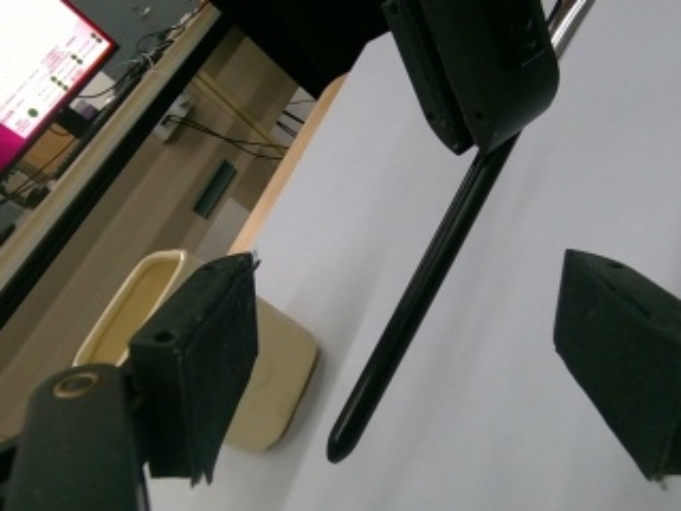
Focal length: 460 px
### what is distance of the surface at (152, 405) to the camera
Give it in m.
Around 0.072 metres.

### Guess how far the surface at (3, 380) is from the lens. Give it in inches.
About 47.6 inches from the camera.

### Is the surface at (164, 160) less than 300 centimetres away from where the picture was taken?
yep

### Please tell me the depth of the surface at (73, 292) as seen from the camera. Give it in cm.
Somewhere near 131.4 centimetres.

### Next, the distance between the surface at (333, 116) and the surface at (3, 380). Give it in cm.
It comes to 118.8 centimetres.

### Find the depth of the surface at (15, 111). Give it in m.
Depth: 1.515 metres.

